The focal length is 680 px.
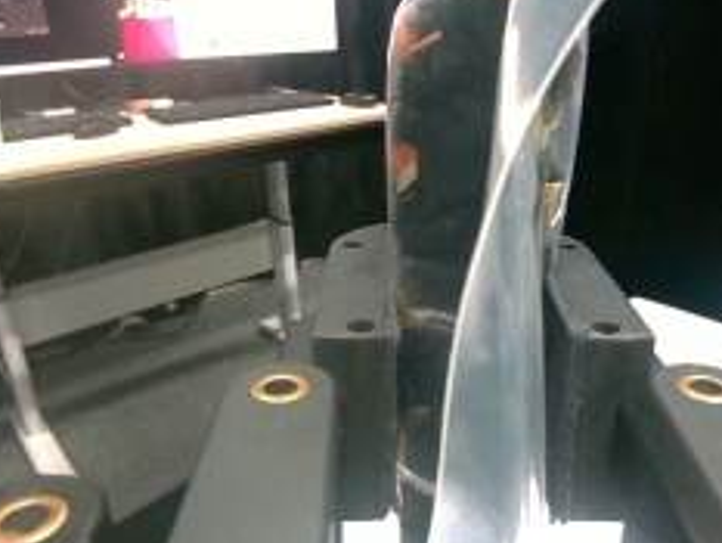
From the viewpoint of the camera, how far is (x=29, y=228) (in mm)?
1839

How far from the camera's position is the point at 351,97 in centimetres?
166.6

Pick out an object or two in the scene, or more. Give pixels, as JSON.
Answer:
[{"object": "clear film", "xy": [481, 318]}]

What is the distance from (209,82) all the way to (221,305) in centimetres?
80.2

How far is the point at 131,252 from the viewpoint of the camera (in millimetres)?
2150

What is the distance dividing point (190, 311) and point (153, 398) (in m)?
0.505

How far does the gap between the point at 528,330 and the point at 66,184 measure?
1.110 m

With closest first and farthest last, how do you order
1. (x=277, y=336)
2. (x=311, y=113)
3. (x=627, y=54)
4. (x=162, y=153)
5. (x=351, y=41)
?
(x=162, y=153) → (x=627, y=54) → (x=311, y=113) → (x=277, y=336) → (x=351, y=41)

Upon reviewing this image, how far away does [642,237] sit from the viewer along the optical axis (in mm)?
1409

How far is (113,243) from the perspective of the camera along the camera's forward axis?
2.103 metres

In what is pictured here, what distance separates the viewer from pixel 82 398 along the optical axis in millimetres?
1903

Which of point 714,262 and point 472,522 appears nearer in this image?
point 472,522

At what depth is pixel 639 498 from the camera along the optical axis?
0.077 meters

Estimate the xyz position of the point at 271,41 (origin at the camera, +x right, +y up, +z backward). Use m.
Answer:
(-0.231, 0.600, -1.816)

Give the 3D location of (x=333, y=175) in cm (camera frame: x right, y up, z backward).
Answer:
(-10.2, 36.7, -263.0)

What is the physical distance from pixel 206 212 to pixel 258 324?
407 millimetres

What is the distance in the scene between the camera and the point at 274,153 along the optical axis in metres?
1.259

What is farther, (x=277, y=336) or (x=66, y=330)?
(x=277, y=336)
